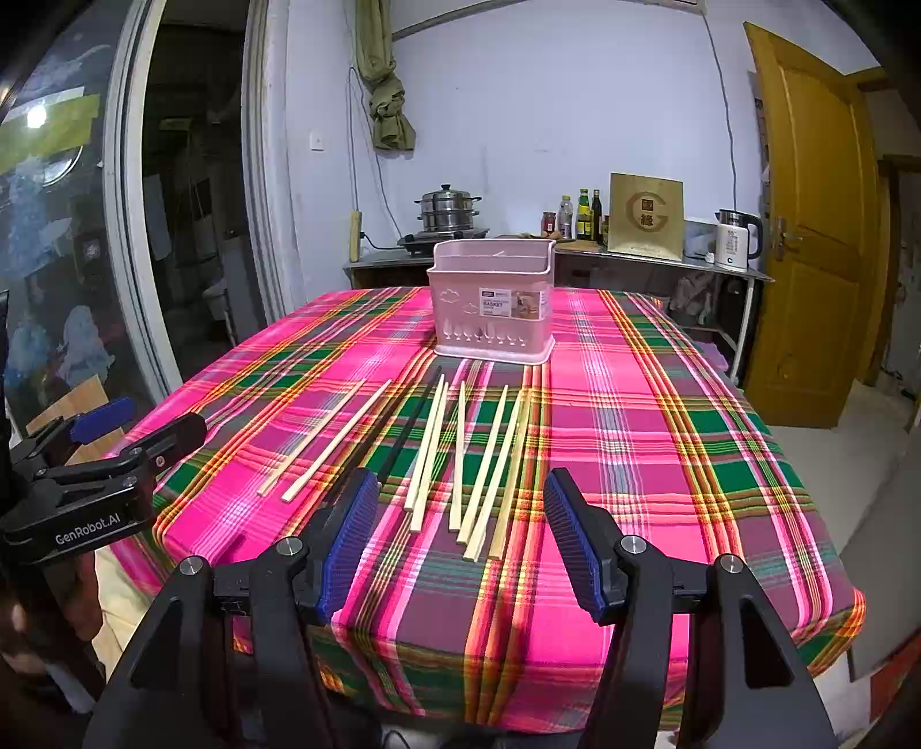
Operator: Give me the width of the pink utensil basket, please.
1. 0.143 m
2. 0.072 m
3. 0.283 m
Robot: 1
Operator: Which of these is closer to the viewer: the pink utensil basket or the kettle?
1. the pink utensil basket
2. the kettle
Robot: 1
